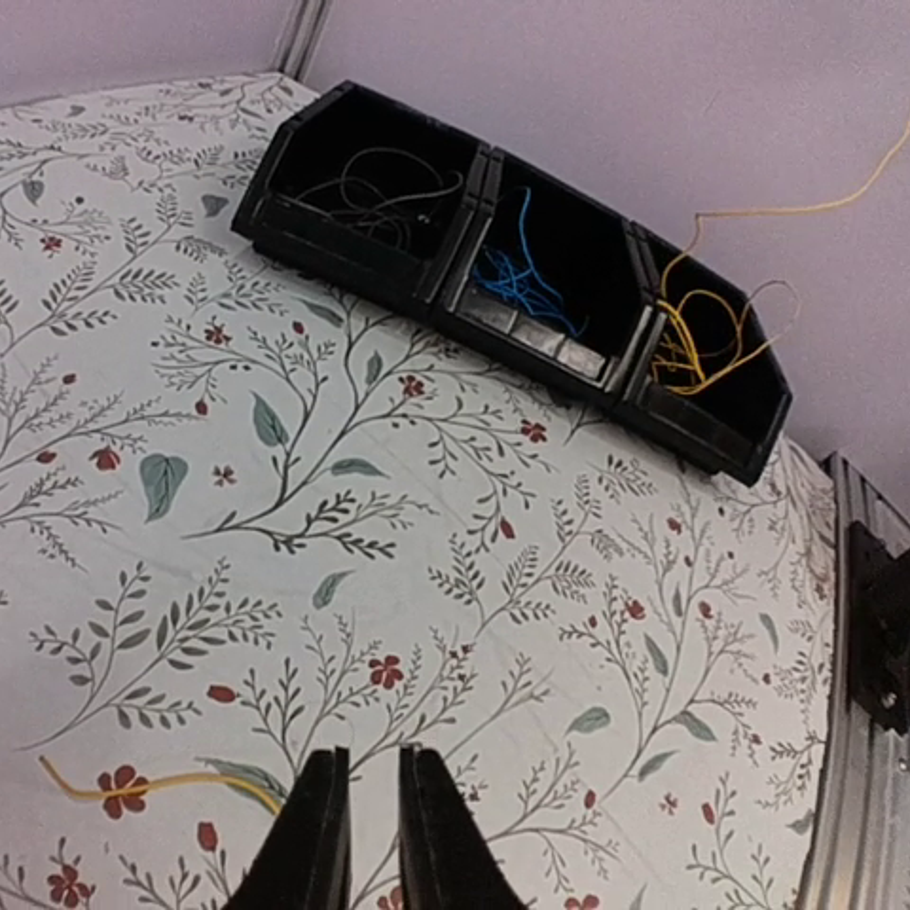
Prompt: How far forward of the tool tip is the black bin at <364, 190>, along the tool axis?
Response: Approximately 43.5 cm.

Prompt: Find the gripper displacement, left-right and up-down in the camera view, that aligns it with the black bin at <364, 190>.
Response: Correction is 0.8 cm to the left and 6.3 cm up.

